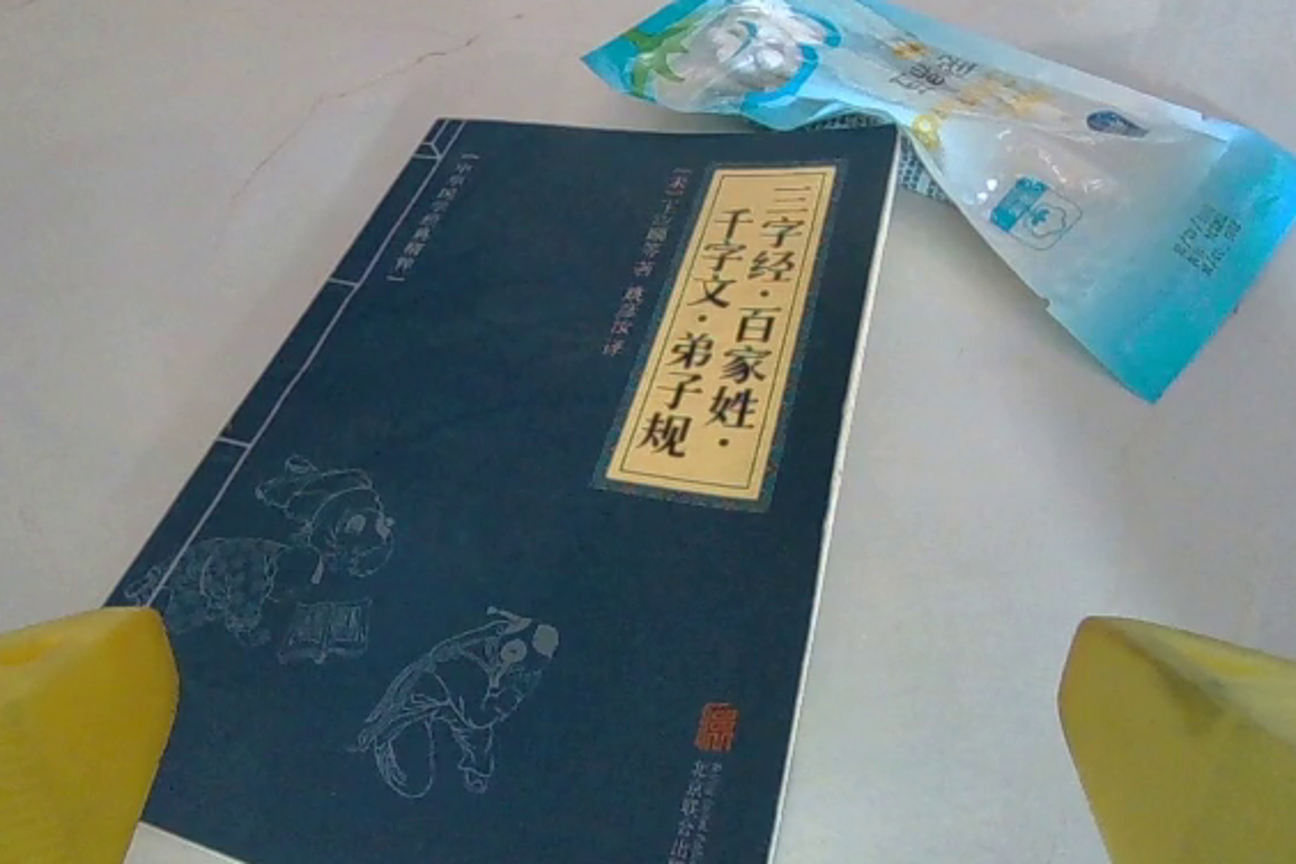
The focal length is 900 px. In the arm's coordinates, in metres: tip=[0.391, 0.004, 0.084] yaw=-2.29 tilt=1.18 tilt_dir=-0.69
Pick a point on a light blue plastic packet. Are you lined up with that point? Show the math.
Light blue plastic packet: pixel (957, 129)
Going straight down, the gripper lands at: (645, 794)
Gap right in the image ≈ 0.080 m
Gap up in the image ≈ 0.150 m
Image right, in the arm's axes = (cos(yaw), sin(yaw)) = (cos(-2.29), sin(-2.29)) = (-0.659, -0.752)
Image up, in the arm's axes = (-sin(yaw), cos(yaw)) = (0.752, -0.659)
Move = gap right × image right + gap up × image up = 0.080 × (-0.659, -0.752) + 0.150 × (0.752, -0.659) = (0.060, -0.159) m
New position = tip + move = (0.391, 0.004) + (0.060, -0.159) = (0.451, -0.155) m
Distance to move = √(0.060² + (-0.159)²) = 0.170 m
Lined up (within 0.02 m)? 0.170 ≥ 0.02, so no
